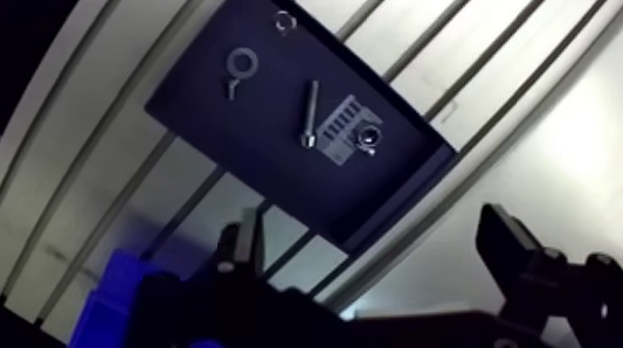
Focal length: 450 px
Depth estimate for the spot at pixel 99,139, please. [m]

About 0.342 m from the camera.

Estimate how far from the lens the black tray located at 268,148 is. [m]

I'd estimate 0.352 m.

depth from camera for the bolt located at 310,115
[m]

Roughly 0.336 m.

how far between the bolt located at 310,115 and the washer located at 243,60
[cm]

Best guess: 6.5 cm.

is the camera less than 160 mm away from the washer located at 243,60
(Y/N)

N

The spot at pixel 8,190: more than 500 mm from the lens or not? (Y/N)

N

